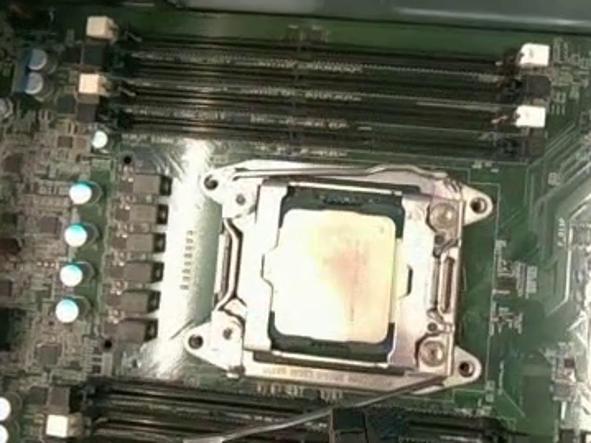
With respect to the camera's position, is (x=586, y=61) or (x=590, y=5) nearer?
(x=590, y=5)

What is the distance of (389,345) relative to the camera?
225 millimetres

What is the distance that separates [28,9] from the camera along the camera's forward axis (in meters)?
0.241

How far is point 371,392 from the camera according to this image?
0.230m

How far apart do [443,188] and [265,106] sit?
70 millimetres

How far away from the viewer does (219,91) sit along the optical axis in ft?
0.777

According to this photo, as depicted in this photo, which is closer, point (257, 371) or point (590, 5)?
point (590, 5)

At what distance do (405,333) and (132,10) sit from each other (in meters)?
0.154

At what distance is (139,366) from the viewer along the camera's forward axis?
0.239 m

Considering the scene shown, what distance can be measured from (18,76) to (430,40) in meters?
0.155

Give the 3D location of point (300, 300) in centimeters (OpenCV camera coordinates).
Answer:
(0.2, 2.7, 22.6)

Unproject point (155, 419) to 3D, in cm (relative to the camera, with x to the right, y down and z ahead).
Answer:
(-4.9, 7.0, 23.6)

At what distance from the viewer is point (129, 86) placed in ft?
0.775

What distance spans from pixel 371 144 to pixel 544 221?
6.6 centimetres

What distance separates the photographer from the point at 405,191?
227 mm

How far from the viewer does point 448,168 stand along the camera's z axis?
0.229 meters

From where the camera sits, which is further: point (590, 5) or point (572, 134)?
point (572, 134)

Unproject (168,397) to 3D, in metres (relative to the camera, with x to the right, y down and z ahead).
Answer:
(-0.045, 0.062, 0.236)

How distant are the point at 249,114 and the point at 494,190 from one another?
9.2 cm

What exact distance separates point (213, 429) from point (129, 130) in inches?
4.36

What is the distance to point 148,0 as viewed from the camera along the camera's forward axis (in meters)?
0.242
